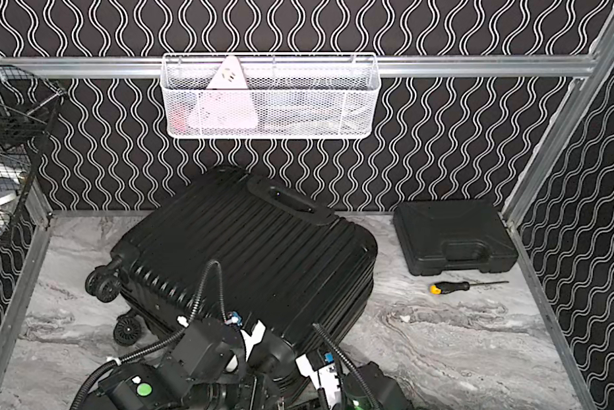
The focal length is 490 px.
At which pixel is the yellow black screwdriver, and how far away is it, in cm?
(435, 288), 106.4 cm
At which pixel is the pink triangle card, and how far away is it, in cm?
(227, 103), 87.5 cm
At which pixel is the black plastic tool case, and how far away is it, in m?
(432, 236), 1.116 m
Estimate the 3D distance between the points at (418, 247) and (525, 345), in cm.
29.0
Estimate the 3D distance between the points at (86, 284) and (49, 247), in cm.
35.8
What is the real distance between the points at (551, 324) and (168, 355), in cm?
91.0
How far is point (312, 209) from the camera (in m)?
0.970
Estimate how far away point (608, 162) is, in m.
0.933
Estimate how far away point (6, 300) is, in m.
1.106
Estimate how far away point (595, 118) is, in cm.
97.9
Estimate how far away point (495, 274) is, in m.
1.103
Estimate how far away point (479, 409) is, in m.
0.914
